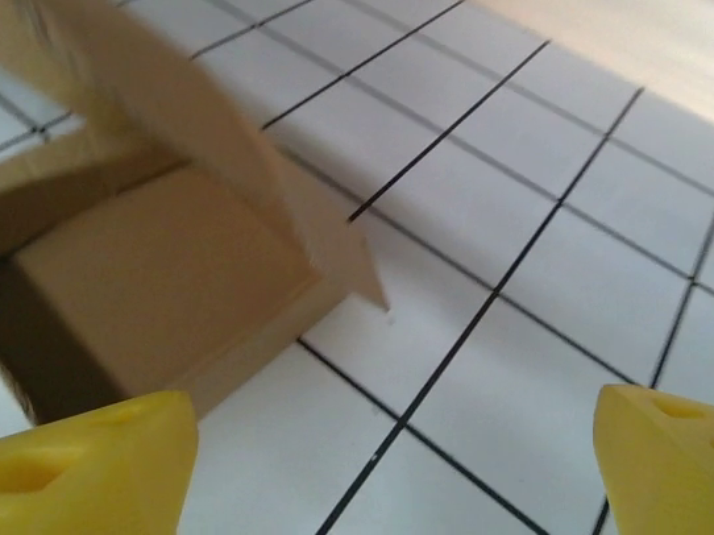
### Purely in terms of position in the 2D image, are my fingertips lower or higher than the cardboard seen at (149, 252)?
The fingertips are lower in the 2D image.

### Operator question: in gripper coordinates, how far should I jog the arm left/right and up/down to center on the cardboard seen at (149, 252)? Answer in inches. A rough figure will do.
The gripper should go 5 inches to the left and 3 inches down.

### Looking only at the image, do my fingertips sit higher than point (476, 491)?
Yes.

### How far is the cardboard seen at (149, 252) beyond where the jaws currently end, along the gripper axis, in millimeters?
Something like 187 millimeters.

